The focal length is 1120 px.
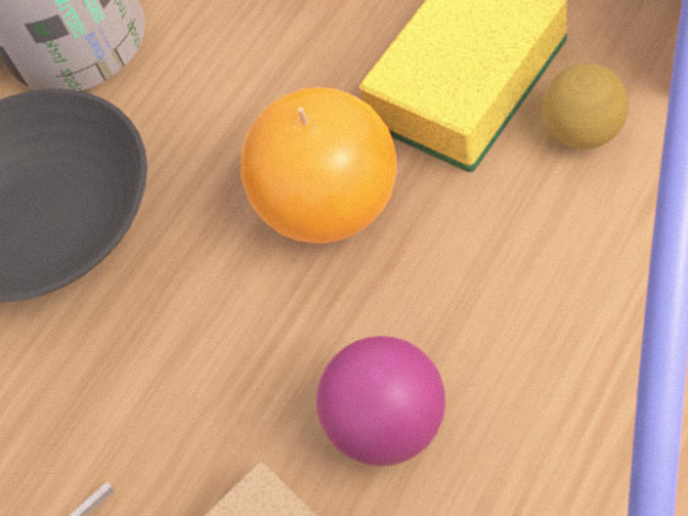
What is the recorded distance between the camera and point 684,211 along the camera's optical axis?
9.76 inches

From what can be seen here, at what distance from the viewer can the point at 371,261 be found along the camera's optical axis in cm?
55.9

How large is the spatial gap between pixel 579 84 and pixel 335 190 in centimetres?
13.2

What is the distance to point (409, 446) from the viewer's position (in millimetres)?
471

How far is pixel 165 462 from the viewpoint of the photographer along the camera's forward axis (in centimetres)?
52.4

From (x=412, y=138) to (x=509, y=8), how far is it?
0.08 m

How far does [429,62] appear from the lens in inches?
22.45

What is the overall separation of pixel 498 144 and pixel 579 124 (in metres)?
0.05

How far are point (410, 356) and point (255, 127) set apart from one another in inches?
5.51

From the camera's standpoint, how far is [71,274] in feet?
1.87

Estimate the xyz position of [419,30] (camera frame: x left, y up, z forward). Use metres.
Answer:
(-0.039, 0.119, 0.582)

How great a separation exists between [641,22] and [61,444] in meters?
0.38

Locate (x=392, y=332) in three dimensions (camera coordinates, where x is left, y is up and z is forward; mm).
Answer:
(-23, -36, 538)

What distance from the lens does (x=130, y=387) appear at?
546 mm

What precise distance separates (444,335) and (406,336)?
0.060 ft

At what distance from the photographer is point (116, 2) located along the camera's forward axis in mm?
618

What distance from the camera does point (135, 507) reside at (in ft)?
1.69

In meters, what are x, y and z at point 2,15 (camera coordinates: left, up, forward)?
(0.178, 0.126, 0.587)
